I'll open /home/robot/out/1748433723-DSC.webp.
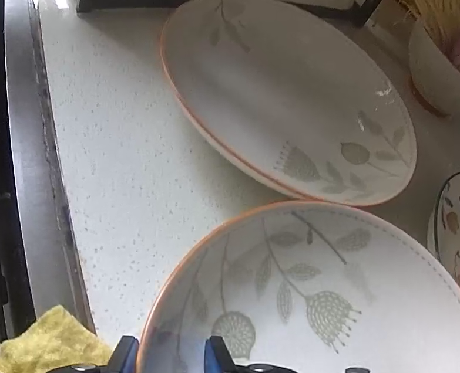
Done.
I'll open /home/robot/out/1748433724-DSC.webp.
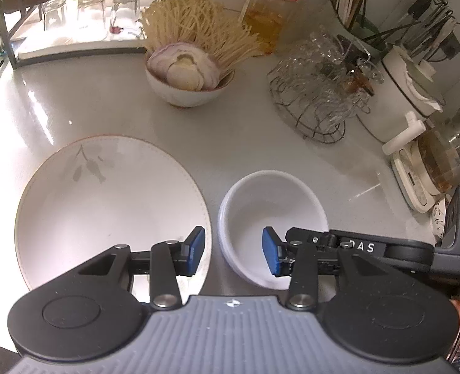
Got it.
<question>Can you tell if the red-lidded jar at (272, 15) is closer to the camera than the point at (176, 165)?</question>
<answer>no</answer>
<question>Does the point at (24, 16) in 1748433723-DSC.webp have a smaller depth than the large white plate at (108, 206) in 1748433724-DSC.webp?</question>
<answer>no</answer>
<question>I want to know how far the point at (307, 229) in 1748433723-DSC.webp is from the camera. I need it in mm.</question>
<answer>195 mm</answer>
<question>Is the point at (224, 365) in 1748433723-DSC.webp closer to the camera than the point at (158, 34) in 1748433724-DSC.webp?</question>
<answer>yes</answer>
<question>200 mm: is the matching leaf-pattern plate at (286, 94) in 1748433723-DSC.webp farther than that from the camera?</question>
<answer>yes</answer>
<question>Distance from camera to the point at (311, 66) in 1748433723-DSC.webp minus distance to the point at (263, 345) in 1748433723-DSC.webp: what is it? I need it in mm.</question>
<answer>153 mm</answer>
